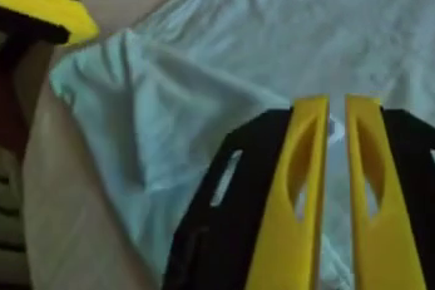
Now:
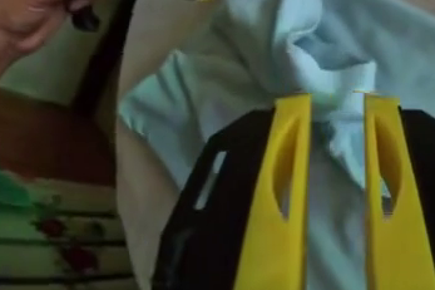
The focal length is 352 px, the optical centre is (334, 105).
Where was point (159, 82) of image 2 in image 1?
[102, 55]
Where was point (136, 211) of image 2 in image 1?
[40, 182]
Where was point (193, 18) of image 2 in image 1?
[149, 2]
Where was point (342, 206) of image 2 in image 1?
hidden
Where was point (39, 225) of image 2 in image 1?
out of view
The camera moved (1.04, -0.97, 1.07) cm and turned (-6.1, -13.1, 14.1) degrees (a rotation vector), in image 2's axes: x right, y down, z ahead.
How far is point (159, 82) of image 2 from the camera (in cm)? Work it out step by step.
Same point in image 1: (102, 55)
Lens distortion: too large to triangulate
Estimated depth ≈ 30.8 cm
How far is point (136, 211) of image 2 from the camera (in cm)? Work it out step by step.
Same point in image 1: (40, 182)
Lens distortion: too large to triangulate
Estimated depth ≈ 31.2 cm
